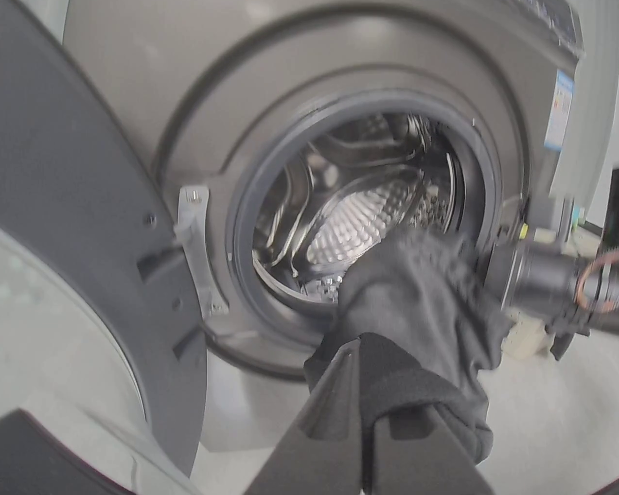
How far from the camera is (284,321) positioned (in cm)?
29.3

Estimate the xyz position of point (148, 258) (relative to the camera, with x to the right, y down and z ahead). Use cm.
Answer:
(-10.2, 0.9, 15.1)

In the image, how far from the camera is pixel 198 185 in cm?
20.2

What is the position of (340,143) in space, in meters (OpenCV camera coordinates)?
(0.058, -0.210, 0.481)

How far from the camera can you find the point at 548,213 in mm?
133

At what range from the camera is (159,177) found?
18.8 cm

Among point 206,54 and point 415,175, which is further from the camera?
point 415,175

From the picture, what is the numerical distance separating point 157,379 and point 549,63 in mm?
531

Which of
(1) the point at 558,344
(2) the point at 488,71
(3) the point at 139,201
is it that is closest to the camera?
(3) the point at 139,201

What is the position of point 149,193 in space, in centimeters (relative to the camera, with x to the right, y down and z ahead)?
(-9.6, -2.9, 13.9)

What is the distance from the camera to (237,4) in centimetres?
12.9

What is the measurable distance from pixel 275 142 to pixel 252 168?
2.9 centimetres

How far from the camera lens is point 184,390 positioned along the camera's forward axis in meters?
0.198

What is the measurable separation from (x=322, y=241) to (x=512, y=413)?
66.7cm

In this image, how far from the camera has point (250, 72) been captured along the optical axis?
16.3cm

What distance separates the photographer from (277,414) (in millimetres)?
376

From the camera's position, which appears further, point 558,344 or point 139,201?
point 558,344

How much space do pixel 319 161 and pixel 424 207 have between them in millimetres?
273

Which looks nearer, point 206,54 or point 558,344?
point 206,54

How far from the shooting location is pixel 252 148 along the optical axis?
19.3 cm

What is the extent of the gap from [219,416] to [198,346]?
233 millimetres

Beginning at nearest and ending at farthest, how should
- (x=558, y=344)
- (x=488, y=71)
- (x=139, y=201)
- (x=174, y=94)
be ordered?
(x=139, y=201)
(x=174, y=94)
(x=488, y=71)
(x=558, y=344)

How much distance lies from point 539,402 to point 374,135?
32.85 inches
